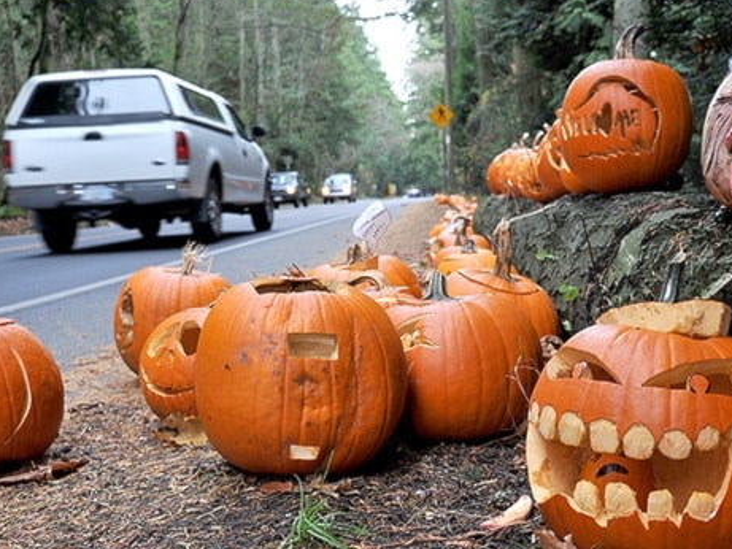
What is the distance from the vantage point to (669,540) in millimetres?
1797

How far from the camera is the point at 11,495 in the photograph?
287cm

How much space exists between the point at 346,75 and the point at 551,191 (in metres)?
67.3

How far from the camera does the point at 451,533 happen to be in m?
2.17

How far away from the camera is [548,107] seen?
41.3 ft

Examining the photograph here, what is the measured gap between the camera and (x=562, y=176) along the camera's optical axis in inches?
190

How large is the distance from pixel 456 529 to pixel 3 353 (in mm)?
1934

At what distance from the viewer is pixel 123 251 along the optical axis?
11851 mm

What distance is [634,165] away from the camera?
412cm

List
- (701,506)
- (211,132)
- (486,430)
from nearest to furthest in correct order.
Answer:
(701,506)
(486,430)
(211,132)

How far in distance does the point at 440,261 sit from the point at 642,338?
3.47 metres

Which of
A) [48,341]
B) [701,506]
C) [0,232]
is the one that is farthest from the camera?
[0,232]

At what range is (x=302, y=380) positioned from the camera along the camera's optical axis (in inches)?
103

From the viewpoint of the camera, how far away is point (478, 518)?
7.46 ft

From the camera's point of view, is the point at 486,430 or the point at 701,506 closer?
the point at 701,506

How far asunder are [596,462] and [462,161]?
23.6 m

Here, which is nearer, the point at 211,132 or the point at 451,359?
the point at 451,359

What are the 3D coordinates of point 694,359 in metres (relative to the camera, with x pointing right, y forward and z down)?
(0.84, 1.90, 0.22)

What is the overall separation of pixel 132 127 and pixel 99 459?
8.10 meters

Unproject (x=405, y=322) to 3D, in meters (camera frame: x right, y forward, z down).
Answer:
(0.17, 3.20, 0.20)

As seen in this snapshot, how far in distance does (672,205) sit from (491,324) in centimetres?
102

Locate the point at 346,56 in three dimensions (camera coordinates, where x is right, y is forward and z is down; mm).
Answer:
(-1613, 72368, -19943)

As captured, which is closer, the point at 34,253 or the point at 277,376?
the point at 277,376
